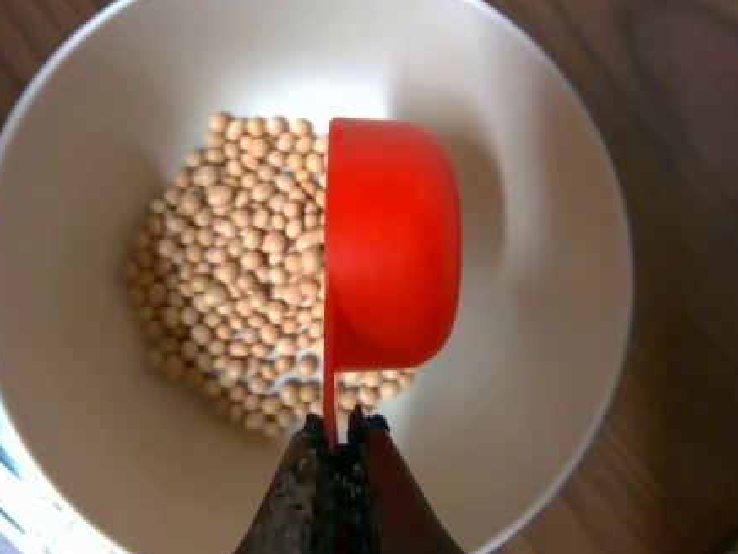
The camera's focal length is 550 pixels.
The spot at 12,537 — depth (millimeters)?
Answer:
202 mm
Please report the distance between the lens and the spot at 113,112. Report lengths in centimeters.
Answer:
15.0 cm
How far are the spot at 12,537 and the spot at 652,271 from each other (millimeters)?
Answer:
299 mm
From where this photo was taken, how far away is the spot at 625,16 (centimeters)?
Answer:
26.9 cm
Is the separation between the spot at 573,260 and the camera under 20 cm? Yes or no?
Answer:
Yes
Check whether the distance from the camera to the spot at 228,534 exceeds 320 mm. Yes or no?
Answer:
No
